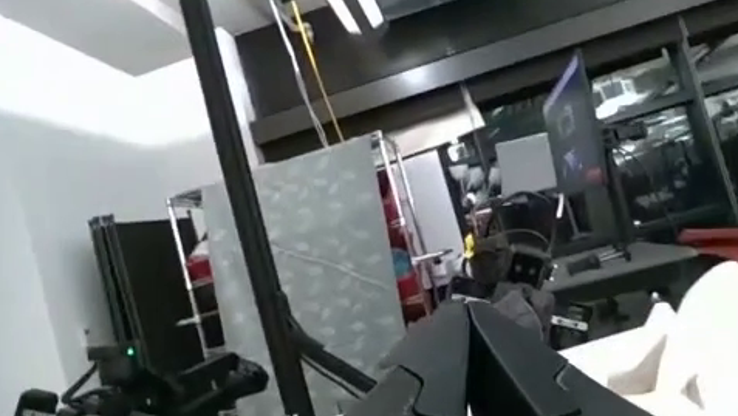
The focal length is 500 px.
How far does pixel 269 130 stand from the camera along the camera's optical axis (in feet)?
10.723

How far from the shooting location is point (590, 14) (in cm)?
304.7

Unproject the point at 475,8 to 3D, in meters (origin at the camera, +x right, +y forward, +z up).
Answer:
(0.673, 3.161, 1.246)

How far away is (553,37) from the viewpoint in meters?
3.073

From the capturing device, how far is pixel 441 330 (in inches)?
3.40

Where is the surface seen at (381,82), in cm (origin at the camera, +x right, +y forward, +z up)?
(8.7, 321.8, 78.2)

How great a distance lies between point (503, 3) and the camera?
3.137m

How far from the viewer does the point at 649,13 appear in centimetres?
298.1

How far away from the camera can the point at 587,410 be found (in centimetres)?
5.8

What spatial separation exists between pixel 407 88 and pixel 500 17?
2.393 feet

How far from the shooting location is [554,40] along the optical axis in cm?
307.0

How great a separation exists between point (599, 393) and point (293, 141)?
3258 mm

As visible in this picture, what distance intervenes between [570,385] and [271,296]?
0.789 metres

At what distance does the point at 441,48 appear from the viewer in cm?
317.6

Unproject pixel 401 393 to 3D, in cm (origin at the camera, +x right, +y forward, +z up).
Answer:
(0.4, 6.4, -2.4)
